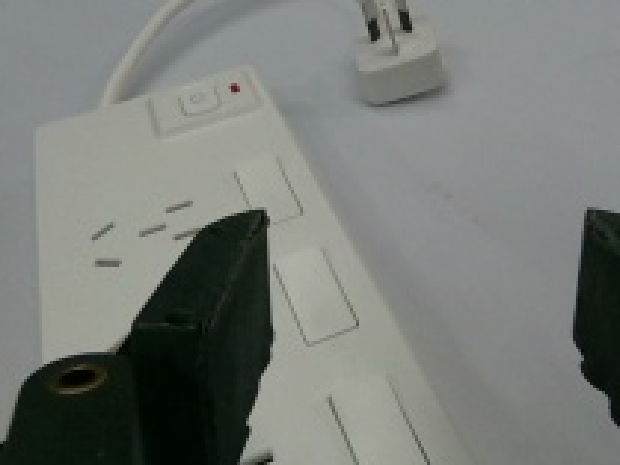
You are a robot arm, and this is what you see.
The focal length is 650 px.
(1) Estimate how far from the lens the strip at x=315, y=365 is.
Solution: Maybe 15.1 cm.
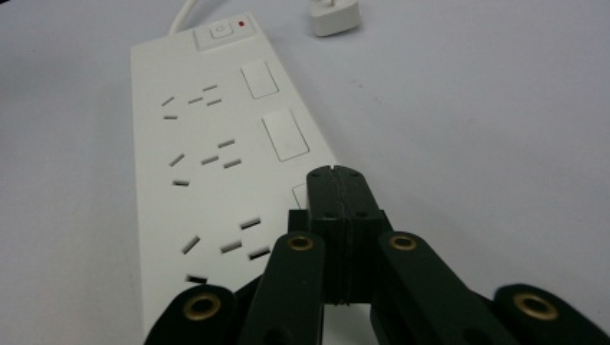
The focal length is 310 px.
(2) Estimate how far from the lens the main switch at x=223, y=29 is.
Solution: Maybe 19.7 cm.
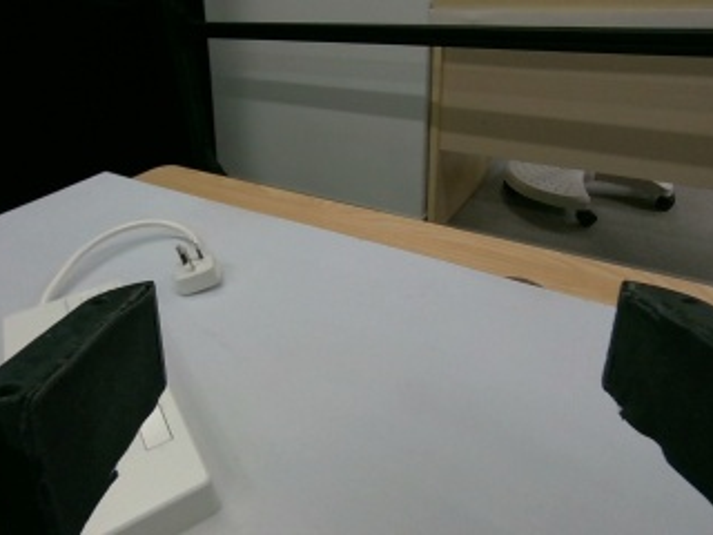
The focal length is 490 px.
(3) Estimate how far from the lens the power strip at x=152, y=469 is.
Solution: Maybe 23.3 cm.
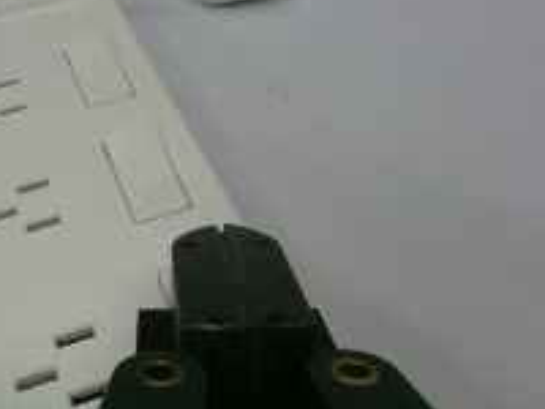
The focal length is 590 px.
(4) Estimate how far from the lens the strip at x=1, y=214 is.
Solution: Maybe 12.8 cm.
